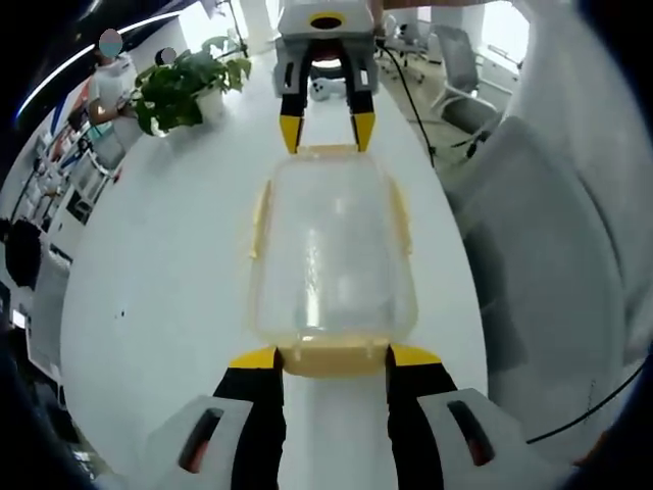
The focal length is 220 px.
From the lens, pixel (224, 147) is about 42.1 cm away.
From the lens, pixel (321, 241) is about 20.6 cm away.
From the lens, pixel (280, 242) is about 20.5 cm away.
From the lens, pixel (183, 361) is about 21.1 cm away.
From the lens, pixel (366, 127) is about 18.8 cm away.
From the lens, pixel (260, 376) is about 7.6 cm away.
